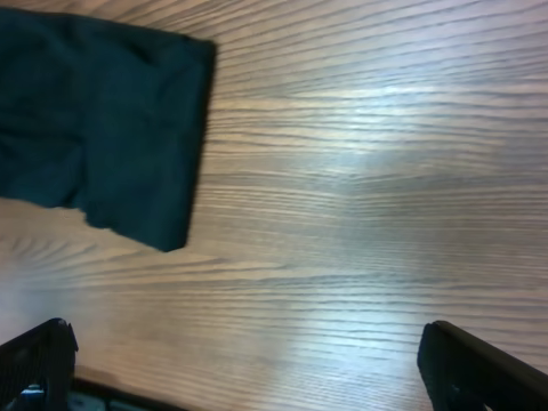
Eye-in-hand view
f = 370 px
[request] the black fabric located at (50, 102) less than 10 inches from the end effector fingertips
(Y/N)
[reply] N.
